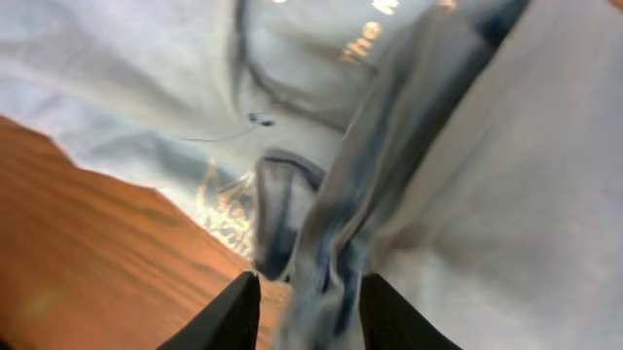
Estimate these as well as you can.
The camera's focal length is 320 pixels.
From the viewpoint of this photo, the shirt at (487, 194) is 13.1 cm away.
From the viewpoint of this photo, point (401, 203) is 13.4 cm away.
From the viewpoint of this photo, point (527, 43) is 11.2 cm away.
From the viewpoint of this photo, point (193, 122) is 14.6 cm away.
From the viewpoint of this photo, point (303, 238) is 12.9 cm away.
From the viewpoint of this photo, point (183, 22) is 13.7 cm away.
